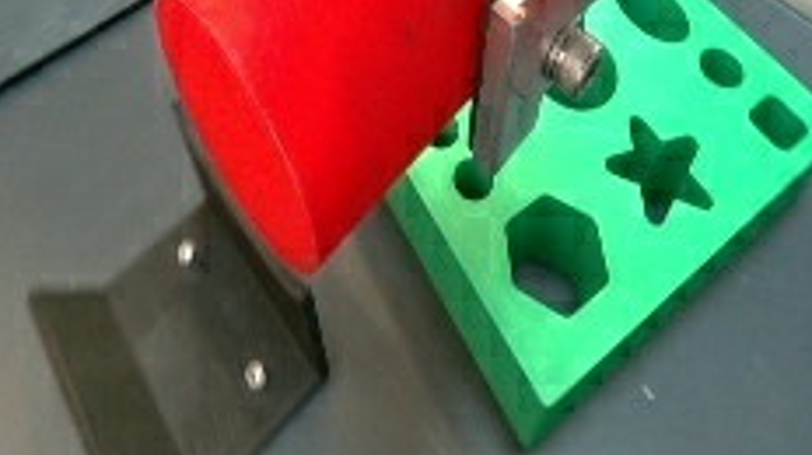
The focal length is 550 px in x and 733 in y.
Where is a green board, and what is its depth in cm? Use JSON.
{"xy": [621, 201], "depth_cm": 29.0}
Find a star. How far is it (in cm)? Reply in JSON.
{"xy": [663, 169], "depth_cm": 32.6}
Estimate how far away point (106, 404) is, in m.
0.27
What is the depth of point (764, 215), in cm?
30.7
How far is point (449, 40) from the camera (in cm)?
12.7
